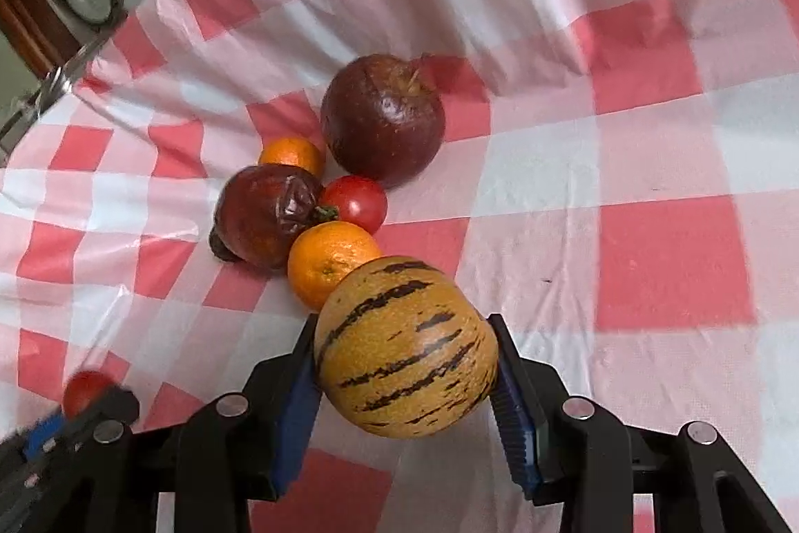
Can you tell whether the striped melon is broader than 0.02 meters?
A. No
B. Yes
B
